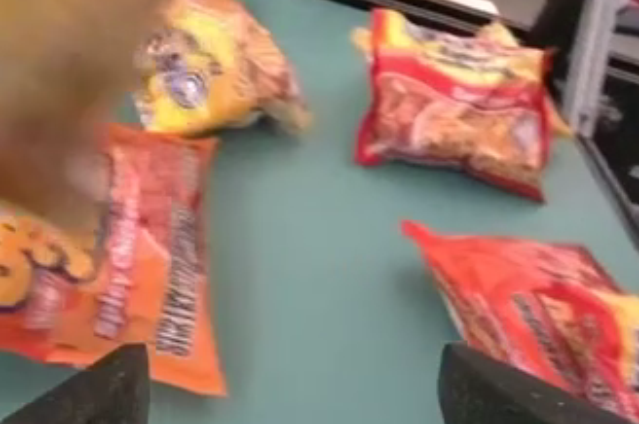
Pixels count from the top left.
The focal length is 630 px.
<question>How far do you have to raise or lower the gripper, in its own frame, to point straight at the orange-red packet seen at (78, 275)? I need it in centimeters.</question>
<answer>Down: 2.9 cm.</answer>
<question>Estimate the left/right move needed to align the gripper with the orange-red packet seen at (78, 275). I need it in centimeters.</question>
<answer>Left: 6.9 cm.</answer>
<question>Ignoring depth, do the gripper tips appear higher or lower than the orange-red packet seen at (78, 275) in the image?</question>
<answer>Lower.</answer>
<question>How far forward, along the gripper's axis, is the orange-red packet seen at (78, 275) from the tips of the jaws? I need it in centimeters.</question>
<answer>11.9 cm.</answer>
